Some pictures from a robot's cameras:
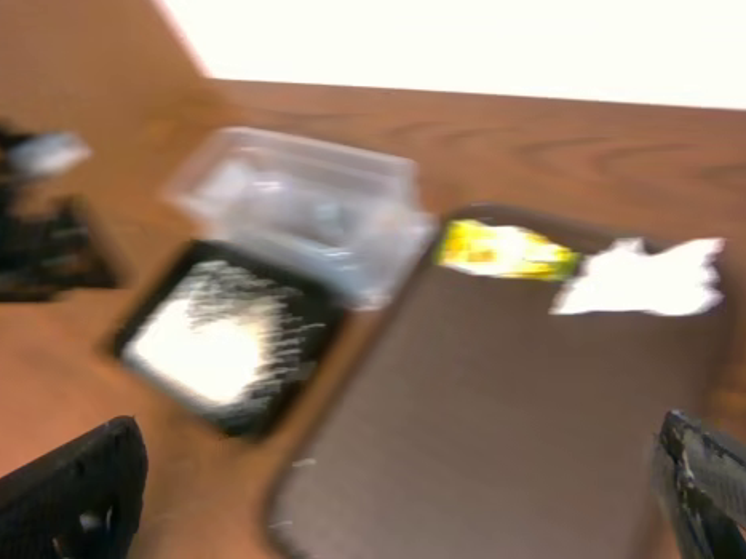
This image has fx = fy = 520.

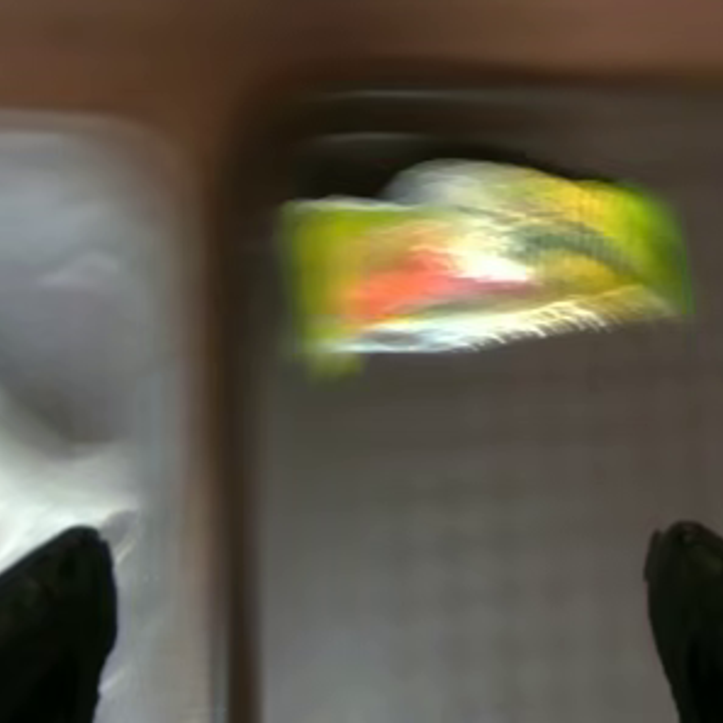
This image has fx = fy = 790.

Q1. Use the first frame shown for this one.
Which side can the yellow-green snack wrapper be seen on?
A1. right

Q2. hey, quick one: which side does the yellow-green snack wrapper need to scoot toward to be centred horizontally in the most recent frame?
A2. left

